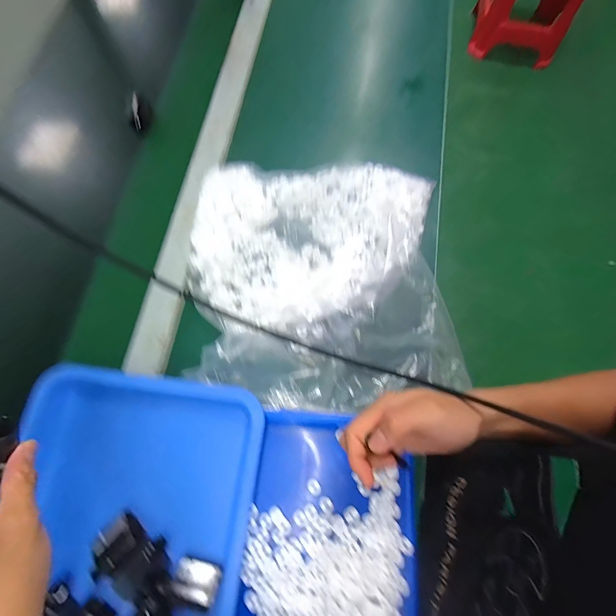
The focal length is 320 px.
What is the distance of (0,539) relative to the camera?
0.189 m

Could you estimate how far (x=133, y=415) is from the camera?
1.236 feet

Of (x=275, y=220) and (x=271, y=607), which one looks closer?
(x=271, y=607)

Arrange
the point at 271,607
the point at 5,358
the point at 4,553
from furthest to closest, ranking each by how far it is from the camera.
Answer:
the point at 5,358 → the point at 271,607 → the point at 4,553

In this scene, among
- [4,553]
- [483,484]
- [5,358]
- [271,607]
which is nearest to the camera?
[4,553]

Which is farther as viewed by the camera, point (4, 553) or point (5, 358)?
point (5, 358)

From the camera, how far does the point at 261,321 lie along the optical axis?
413 millimetres

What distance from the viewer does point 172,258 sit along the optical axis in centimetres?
45.9

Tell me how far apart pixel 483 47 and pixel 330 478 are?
2228mm

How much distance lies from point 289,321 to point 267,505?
216 millimetres

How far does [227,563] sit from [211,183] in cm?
46.8

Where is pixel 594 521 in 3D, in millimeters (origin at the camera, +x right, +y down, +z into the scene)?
(187, 139, 208)

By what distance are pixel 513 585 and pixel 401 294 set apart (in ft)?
0.909

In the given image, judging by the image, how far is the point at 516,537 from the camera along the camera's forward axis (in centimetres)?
23.4

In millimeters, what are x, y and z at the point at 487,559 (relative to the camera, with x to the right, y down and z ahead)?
(142, 199, 252)

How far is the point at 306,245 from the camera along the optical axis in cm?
46.0

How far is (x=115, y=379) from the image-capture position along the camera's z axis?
0.366 metres

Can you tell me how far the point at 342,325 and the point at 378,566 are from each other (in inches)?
10.32

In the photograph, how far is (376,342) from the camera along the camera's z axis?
403 mm

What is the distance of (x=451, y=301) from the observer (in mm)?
1721

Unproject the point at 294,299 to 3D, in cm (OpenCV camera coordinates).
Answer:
(-1.9, -1.2, 42.7)

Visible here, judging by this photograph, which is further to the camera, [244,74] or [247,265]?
[244,74]

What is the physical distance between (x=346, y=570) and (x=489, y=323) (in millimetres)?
1785
